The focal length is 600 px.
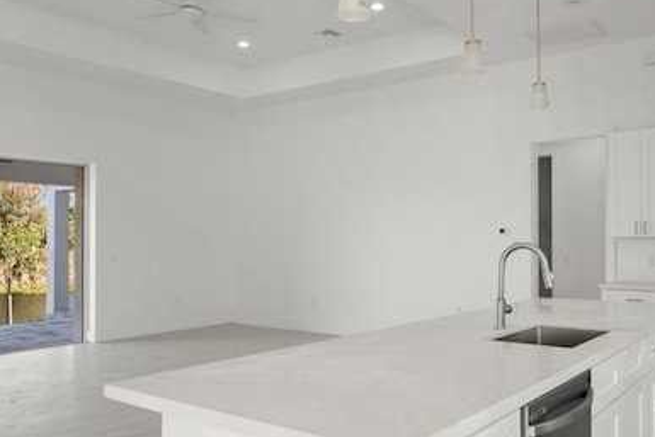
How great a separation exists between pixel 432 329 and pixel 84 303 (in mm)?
6330

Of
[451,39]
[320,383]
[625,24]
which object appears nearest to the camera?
[320,383]

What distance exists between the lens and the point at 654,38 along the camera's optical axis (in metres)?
5.53

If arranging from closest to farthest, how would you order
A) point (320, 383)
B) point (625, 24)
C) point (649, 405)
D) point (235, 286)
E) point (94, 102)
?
point (320, 383) < point (649, 405) < point (625, 24) < point (94, 102) < point (235, 286)

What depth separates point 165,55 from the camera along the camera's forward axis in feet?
24.6

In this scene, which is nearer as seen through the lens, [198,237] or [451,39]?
[451,39]

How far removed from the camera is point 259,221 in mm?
8959

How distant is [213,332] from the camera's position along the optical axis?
832 cm

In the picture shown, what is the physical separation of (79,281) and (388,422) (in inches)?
288

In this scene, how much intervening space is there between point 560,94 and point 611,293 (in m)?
2.14

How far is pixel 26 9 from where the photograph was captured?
20.6 ft

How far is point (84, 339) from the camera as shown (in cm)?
769

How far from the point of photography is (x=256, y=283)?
8988 mm

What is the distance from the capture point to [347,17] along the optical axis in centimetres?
233

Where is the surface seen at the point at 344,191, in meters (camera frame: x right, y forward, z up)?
(0.24, 8.03, 0.35)

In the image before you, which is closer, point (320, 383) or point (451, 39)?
point (320, 383)

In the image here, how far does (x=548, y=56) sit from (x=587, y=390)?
5.13 meters

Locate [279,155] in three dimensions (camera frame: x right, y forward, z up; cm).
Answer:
(-67, 875, 89)

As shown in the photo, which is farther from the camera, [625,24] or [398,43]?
[398,43]

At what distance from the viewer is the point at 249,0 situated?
5.95 meters

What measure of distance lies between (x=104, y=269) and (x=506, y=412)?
7119 mm

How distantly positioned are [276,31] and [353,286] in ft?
10.8

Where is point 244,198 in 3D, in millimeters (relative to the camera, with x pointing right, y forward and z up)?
(-1248, 9180, 294)
